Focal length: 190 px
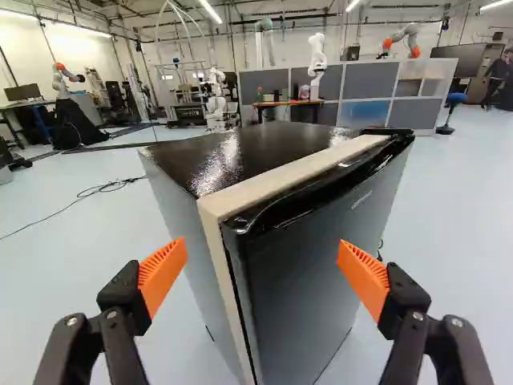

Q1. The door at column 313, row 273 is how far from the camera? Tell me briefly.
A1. Maybe 0.30 metres.

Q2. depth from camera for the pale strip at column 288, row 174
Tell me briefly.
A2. 0.27 metres or so.

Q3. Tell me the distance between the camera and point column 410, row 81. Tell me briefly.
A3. Roughly 3.10 metres.

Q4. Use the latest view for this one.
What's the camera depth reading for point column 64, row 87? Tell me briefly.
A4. Somewhere near 4.18 metres.

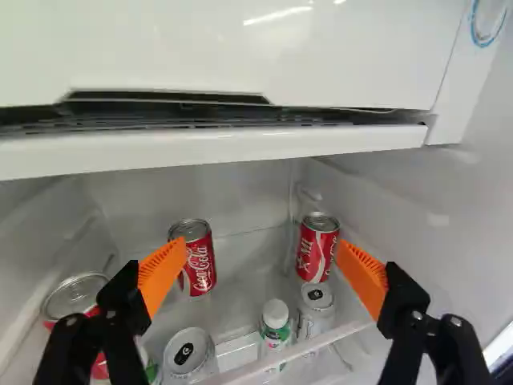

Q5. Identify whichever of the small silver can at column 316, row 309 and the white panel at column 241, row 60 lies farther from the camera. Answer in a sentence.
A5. The small silver can is further away.

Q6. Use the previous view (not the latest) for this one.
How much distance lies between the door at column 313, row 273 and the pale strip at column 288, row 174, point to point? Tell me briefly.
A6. Somewhere around 0.16 metres.

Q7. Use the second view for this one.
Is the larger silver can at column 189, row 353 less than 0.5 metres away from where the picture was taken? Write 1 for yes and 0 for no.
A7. 1

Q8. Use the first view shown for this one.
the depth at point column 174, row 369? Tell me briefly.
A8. Approximately 0.72 metres.

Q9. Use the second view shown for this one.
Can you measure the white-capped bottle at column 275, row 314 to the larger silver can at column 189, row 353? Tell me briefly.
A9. approx 0.13 metres

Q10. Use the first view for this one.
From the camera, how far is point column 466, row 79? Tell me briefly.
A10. Roughly 5.89 metres from the viewpoint.

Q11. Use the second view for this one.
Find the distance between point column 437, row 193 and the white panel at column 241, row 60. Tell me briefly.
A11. Around 0.21 metres.

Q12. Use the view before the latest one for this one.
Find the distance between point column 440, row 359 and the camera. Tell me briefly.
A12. About 0.10 metres.

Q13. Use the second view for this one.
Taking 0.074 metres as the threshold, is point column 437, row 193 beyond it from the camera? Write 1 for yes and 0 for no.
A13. 1

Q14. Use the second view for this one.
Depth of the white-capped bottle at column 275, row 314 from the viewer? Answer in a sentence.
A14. I'd estimate 0.30 metres.

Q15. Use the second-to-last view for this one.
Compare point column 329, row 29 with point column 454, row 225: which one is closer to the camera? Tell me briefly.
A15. Point column 454, row 225, it seems.

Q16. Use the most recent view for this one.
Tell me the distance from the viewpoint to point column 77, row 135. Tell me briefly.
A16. Looks like 0.08 metres.

